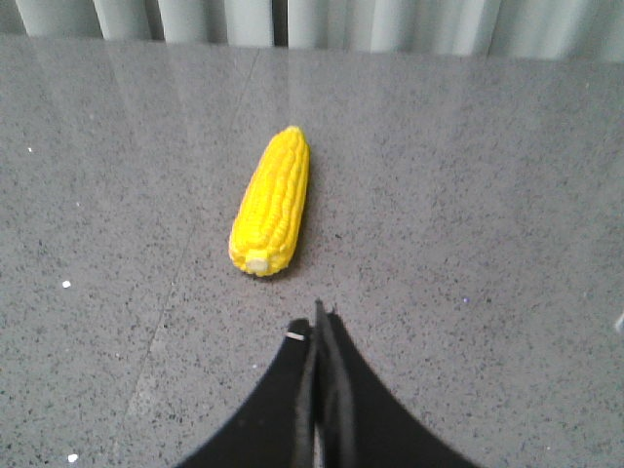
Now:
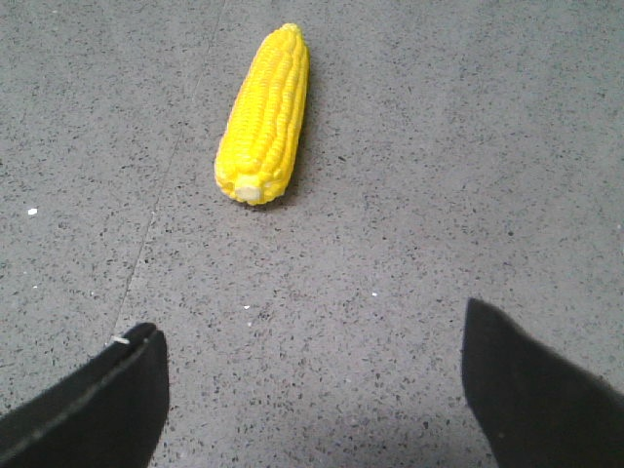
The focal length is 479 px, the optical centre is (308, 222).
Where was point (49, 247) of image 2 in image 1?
[80, 314]
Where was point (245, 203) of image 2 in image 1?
[254, 274]
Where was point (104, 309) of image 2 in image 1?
[127, 369]
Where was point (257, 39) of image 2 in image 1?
[266, 139]
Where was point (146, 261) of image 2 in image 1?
[166, 326]
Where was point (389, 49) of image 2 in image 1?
[378, 145]
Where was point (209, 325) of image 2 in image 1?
[220, 382]
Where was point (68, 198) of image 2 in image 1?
[99, 272]
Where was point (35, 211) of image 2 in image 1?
[69, 283]
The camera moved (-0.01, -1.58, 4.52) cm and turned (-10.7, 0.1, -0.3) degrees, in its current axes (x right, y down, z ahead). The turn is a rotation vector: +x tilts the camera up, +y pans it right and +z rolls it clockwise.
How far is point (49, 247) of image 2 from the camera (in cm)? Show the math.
Same point in image 1: (80, 314)
Lens distortion: small
Without the rotation = (80, 314) rotated by (10.7, -0.1, 0.3) degrees = (83, 222)
Disparity in x = 83 - 49 = 34 px
Pixels from centre = 83 - 308 = -225 px
Depth = (focal length * move right - pixels from centre * move ahead) / disparity = (479 * (-0.01) - (-225) * 4.52) / 34 = (-4.79 - (-1017)) / 34 = 1012.21 / 34 = 29.8 cm
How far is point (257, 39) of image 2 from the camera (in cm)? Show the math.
Same point in image 1: (266, 139)
Lens distortion: small
Without the rotation = (266, 139) rotated by (10.7, -0.1, 0.3) degrees = (264, 42)
Disparity in x = 264 - 257 = 7 px, too small to triangulate
Estimated depth ~ 43.2 cm
